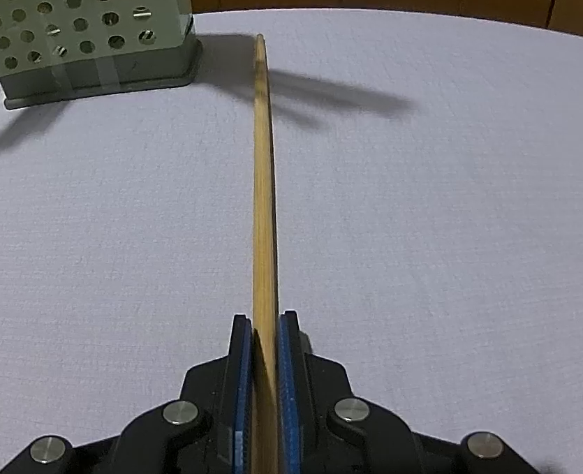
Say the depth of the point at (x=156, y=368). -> About 5.0 in
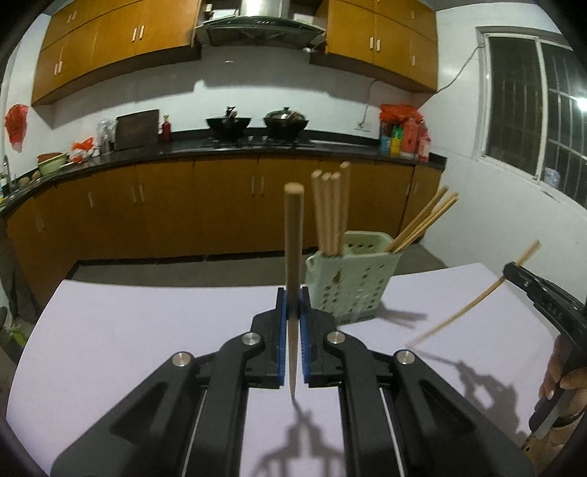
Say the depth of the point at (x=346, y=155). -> About 53.4 in
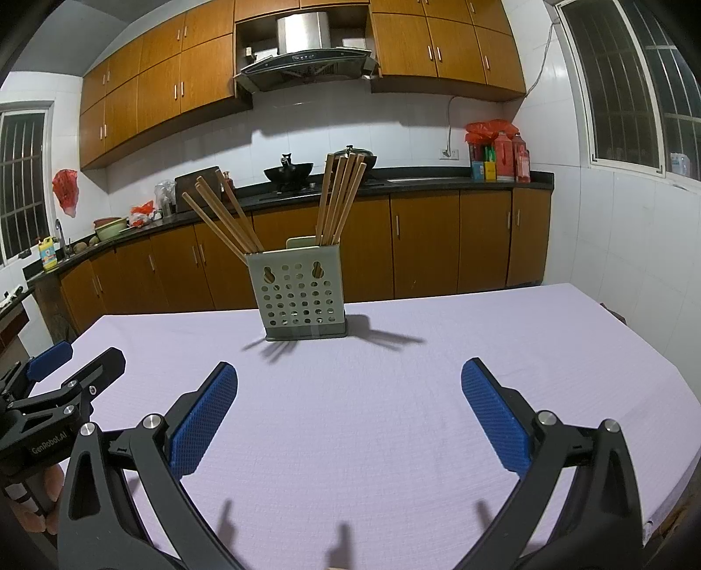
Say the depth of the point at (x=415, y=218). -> About 57.0 in
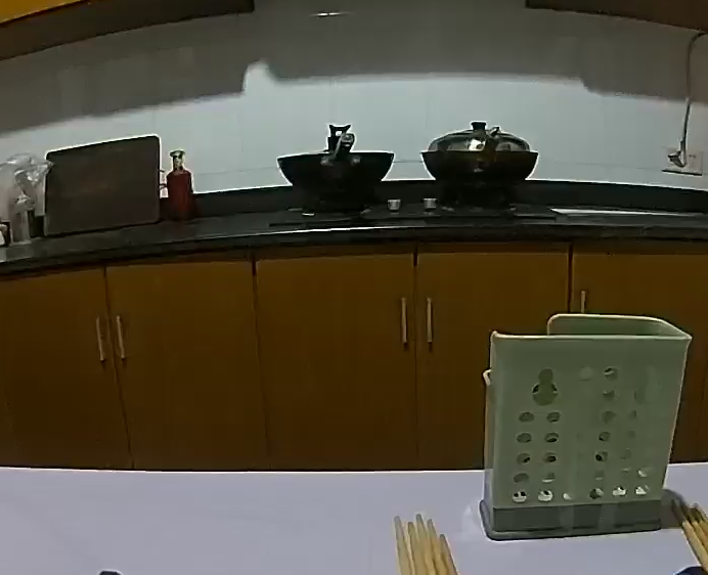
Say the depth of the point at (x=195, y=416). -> About 60.9 in
